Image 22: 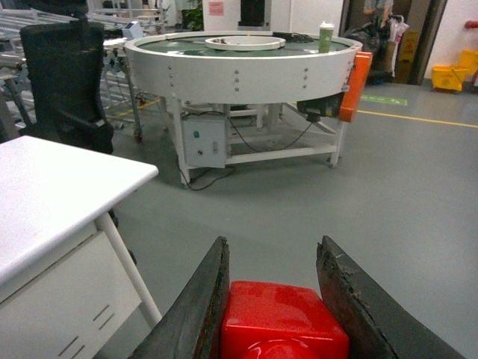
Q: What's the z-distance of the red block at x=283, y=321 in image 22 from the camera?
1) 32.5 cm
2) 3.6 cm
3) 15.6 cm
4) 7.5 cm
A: 4) 7.5 cm
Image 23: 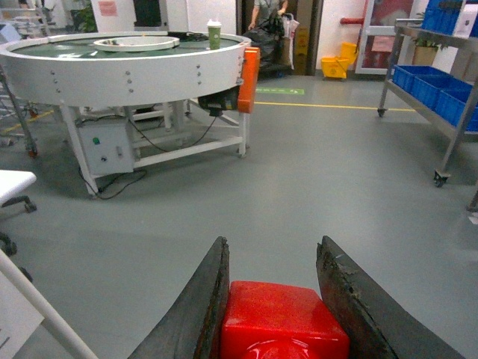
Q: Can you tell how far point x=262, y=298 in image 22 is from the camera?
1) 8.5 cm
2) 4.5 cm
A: 1) 8.5 cm
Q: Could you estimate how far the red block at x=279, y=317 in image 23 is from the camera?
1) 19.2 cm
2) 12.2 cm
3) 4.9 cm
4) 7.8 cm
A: 4) 7.8 cm
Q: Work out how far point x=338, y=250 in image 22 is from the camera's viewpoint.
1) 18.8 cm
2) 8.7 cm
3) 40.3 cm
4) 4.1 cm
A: 2) 8.7 cm
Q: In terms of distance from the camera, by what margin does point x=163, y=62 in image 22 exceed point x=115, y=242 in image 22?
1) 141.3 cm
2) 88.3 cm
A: 2) 88.3 cm
